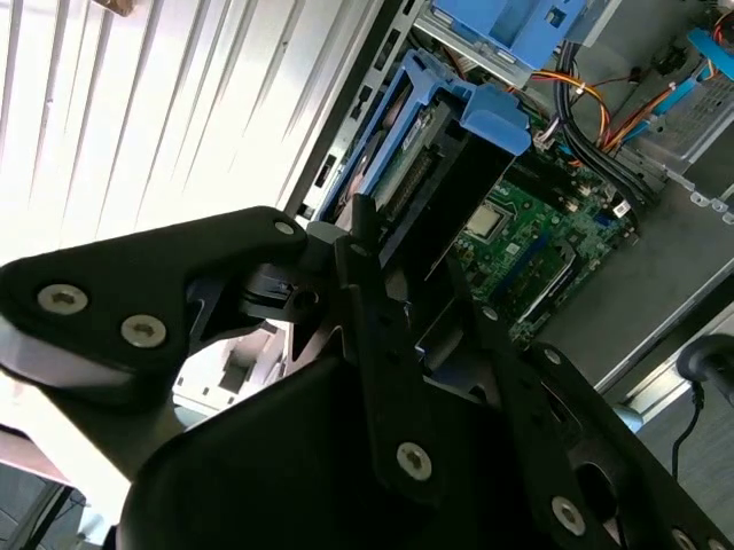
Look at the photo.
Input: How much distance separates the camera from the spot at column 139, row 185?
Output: Depth: 51.7 centimetres.
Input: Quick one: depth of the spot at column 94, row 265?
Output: The camera is 7.6 centimetres from the spot at column 94, row 265.
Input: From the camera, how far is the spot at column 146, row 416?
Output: Close to 6.8 centimetres.
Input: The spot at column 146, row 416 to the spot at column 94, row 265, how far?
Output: approx 2.7 centimetres
